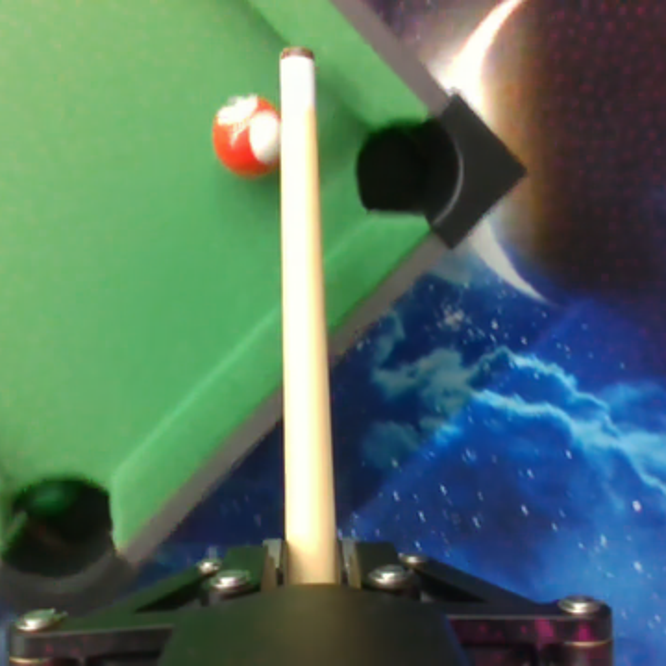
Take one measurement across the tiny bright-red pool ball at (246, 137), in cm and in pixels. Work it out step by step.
Real size ≈ 2.6 cm
Edge pixels: (246, 97), (246, 176)
Size in pixels = 176 − 97 = 79 px
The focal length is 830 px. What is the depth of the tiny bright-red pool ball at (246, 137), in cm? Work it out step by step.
Depth = focal length × real size / size in pixels = 830 × 2.6 / 79 = 27.3 cm
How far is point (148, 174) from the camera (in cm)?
29.1
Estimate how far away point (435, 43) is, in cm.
35.3
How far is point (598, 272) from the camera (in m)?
0.372
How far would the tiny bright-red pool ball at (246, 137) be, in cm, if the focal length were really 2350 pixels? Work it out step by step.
Depth = focal length × real size / size in pixels = 2350 × 2.6 / 79 = 77.3 cm
